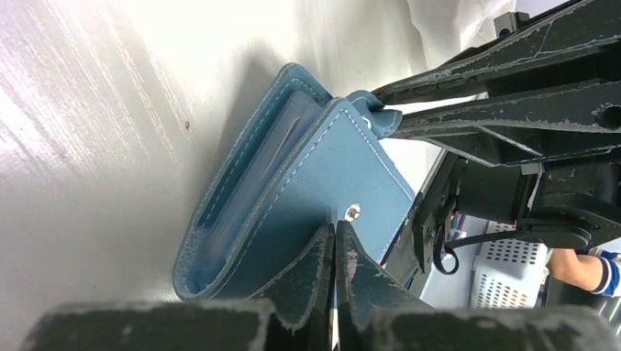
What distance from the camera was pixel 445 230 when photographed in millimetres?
353

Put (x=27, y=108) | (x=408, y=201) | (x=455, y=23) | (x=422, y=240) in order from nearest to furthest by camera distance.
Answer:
(x=27, y=108) < (x=408, y=201) < (x=455, y=23) < (x=422, y=240)

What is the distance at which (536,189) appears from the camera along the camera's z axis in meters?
0.329

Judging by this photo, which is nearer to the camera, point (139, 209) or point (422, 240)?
point (139, 209)

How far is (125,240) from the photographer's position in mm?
104

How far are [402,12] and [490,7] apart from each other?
0.192 feet

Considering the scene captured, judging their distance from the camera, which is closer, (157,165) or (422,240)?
(157,165)

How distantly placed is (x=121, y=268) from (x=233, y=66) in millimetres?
65

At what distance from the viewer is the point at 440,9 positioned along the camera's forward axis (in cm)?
19.3

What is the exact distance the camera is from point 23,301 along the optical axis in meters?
0.086

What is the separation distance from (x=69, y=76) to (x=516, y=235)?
360mm

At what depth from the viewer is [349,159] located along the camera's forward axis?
13.4 centimetres

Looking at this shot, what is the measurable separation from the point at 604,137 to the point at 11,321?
0.192 meters

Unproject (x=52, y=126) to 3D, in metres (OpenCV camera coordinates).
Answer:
(-0.053, -0.010, 0.085)

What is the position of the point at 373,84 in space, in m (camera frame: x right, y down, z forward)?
(0.034, -0.048, 0.211)

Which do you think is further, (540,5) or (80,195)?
(540,5)

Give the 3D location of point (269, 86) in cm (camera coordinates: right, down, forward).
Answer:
(-1.4, -3.0, 13.7)

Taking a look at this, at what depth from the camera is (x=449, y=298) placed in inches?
20.83

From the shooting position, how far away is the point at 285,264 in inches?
5.12

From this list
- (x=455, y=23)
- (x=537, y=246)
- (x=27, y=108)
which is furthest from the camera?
(x=537, y=246)

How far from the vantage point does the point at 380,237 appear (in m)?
0.167

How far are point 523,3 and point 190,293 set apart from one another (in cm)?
57.9
